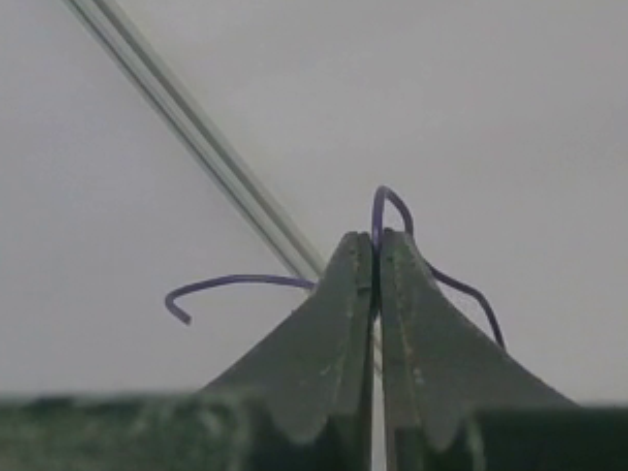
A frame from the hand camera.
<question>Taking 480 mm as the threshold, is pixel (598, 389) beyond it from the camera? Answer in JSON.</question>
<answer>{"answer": true}</answer>
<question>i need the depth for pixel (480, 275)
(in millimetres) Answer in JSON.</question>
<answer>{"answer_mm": 774}</answer>
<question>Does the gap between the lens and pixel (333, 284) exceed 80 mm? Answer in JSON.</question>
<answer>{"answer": true}</answer>
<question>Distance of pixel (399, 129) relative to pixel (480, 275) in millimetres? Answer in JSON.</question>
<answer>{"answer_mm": 183}</answer>
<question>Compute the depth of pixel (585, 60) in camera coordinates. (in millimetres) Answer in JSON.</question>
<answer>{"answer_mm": 526}</answer>
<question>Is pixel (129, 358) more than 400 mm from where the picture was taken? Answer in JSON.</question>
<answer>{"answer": true}</answer>
